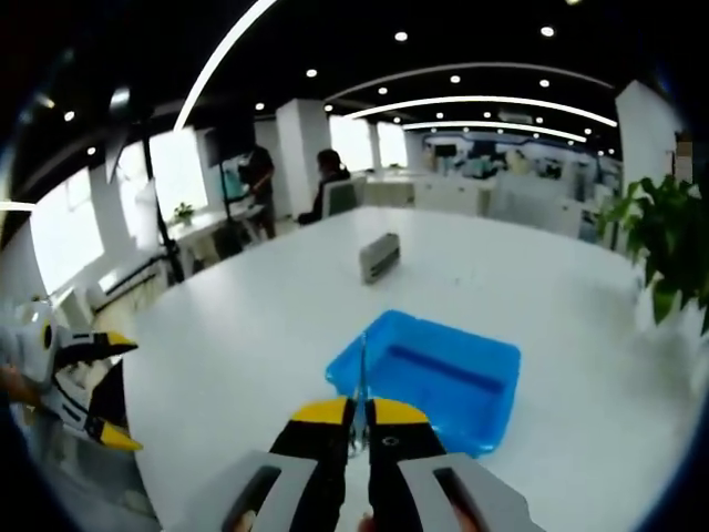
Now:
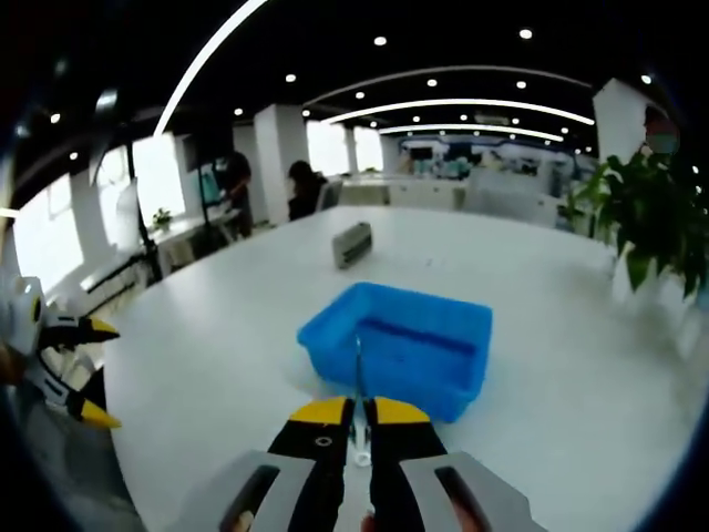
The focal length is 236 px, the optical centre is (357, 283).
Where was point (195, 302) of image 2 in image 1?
[217, 311]
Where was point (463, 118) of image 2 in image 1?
[487, 115]
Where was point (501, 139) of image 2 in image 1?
[525, 137]
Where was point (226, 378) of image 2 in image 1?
[251, 402]
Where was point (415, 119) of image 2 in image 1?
[439, 115]
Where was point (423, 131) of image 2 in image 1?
[447, 127]
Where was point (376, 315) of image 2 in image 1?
[404, 343]
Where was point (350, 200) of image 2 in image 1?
[374, 199]
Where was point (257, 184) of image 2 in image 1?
[281, 178]
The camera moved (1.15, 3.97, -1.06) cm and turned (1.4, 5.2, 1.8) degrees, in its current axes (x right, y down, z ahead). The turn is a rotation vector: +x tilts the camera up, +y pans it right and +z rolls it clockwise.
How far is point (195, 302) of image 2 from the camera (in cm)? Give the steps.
Same point in image 1: (217, 311)
Lens distortion: too large to triangulate
Depth ≈ 40.9 cm
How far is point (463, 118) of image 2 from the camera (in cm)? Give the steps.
Same point in image 1: (487, 115)
Lens distortion: too large to triangulate
Depth ≈ 420.8 cm
